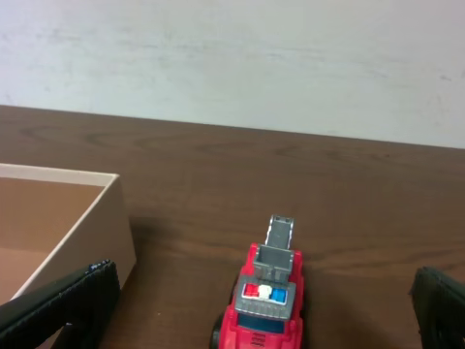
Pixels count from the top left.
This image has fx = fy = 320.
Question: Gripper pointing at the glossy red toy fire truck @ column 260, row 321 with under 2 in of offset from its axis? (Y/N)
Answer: N

